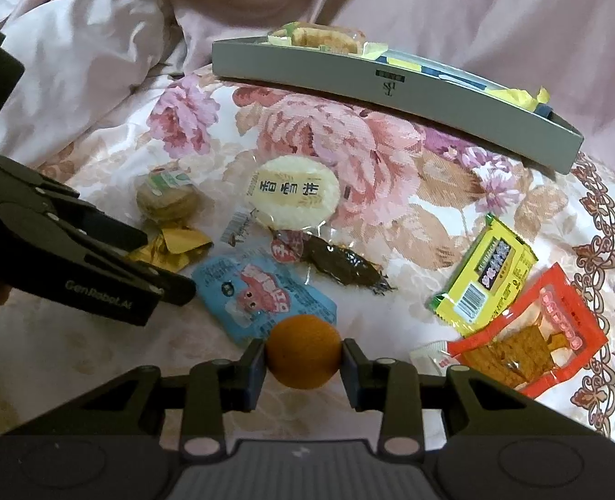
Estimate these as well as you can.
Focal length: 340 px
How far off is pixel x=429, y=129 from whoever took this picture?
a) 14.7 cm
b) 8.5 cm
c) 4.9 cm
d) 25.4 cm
d
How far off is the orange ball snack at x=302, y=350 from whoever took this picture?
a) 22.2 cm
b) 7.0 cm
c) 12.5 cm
c
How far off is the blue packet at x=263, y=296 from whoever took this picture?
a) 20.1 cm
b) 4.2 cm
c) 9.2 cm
a
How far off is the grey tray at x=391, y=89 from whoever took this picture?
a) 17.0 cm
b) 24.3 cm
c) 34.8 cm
b
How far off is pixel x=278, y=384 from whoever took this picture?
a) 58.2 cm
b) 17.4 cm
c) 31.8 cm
b
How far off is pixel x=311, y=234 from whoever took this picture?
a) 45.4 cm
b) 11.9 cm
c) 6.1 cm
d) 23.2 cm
d
